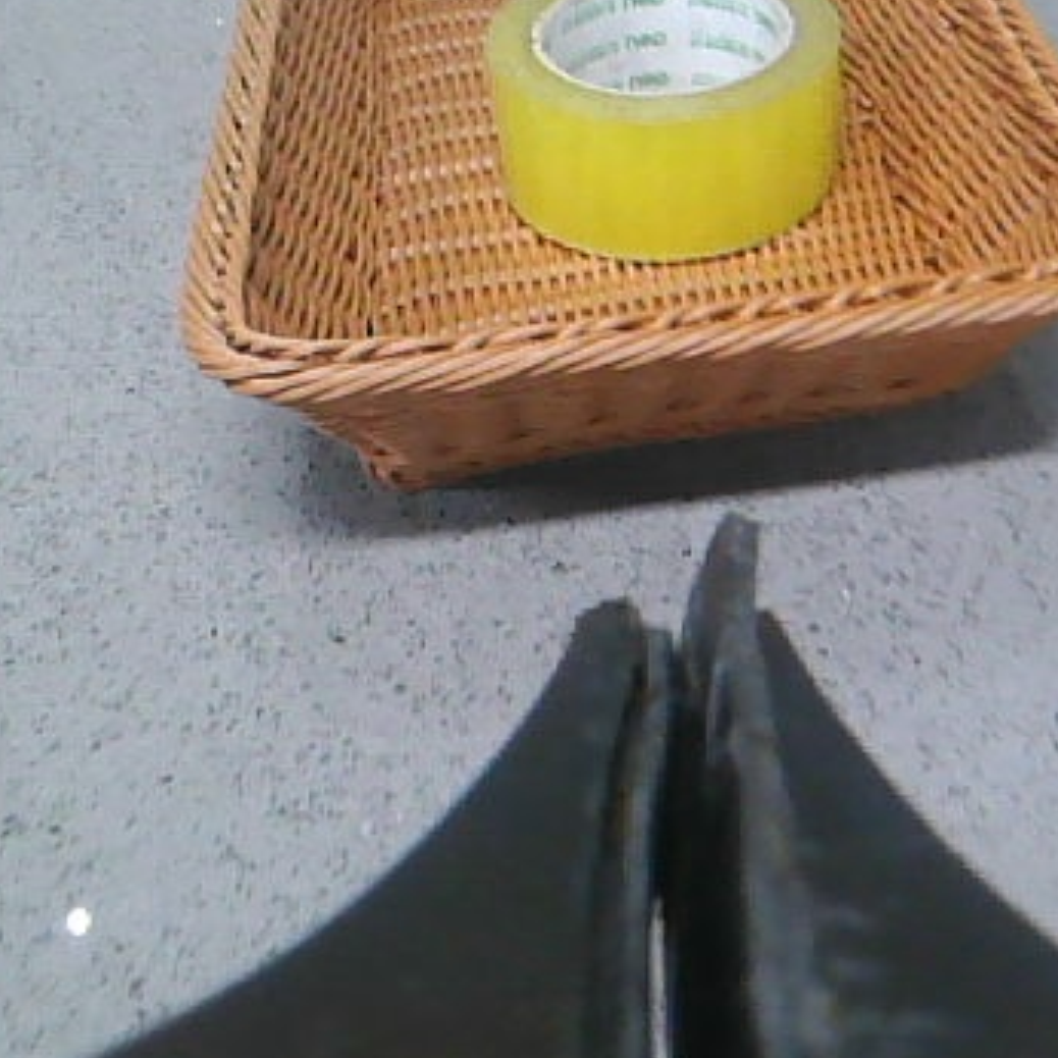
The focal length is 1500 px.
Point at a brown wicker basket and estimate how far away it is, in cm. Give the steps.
Position in the image: (368, 288)
Endpoints: (203, 189), (1047, 45)
Span in the image = √((1047 − 203)² + (189 − 45)²) = 856 px
True span ≈ 24.4 cm
Depth = focal length × true span / span in the image = 1500 × 24.4 / 856 = 42.8 cm
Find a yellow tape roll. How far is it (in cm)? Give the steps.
Position in the image: (662, 136)
Endpoints: (496, 105), (839, 105)
Span in the image = 839 − 496 = 343 px
True span ≈ 10.3 cm
Depth = focal length × true span / span in the image = 1500 × 10.3 / 343 = 45.0 cm
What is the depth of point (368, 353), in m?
0.347
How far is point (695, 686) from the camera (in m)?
0.115
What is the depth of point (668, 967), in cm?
9.9
